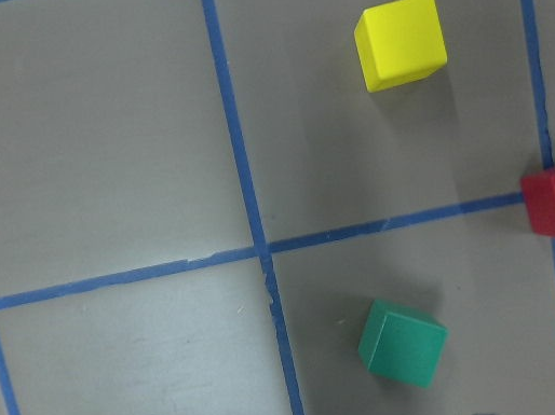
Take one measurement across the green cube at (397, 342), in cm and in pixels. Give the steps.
Actual span ≈ 6.0 cm
Opposite edges: (364, 331), (439, 356)
Apparent span = √((439 − 364)² + (356 − 331)²) = 79 px
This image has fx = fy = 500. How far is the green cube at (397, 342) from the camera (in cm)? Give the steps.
Depth = focal length × actual span ÷ apparent span = 500 × 6.0 ÷ 79 = 38.0 cm
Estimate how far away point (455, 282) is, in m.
0.42
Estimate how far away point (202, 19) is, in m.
0.39
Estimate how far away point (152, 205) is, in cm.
40.9
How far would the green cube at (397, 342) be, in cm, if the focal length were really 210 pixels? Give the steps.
Depth = focal length × actual span ÷ apparent span = 210 × 6.0 ÷ 79 = 15.9 cm
